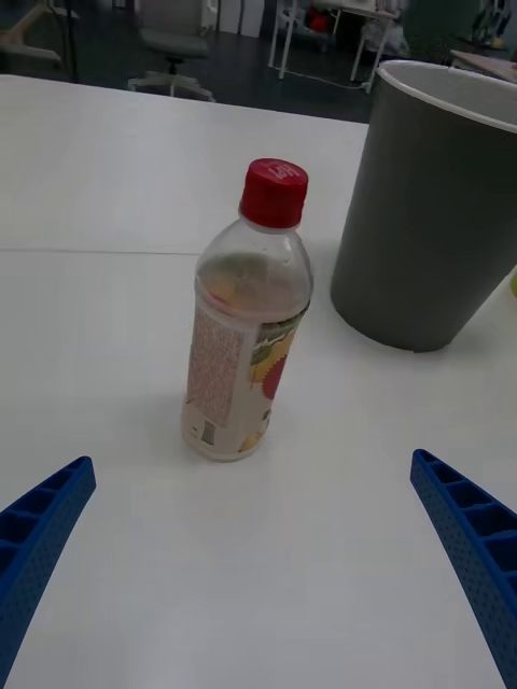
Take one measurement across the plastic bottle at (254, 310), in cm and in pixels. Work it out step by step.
Actual size: about 6.0 cm
Opposite edges: (196, 305), (302, 315)
Size in the image = sqrt((302 - 196)^2 + (315 - 305)^2) = 106 px
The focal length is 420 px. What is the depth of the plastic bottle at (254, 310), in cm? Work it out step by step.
Depth = focal length * actual size / size in the image = 420 * 6.0 / 106 = 23.8 cm
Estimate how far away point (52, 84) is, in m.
0.85
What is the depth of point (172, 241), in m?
0.52
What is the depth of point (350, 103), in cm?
415.0
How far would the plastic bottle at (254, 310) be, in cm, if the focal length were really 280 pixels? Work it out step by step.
Depth = focal length * actual size / size in the image = 280 * 6.0 / 106 = 15.8 cm
